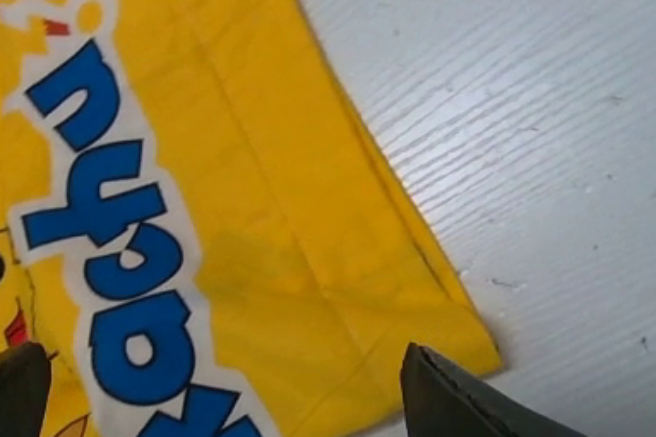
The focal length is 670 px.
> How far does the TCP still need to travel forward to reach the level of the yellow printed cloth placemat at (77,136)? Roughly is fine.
0.18 m
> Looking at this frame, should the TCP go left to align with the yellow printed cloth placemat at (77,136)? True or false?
true
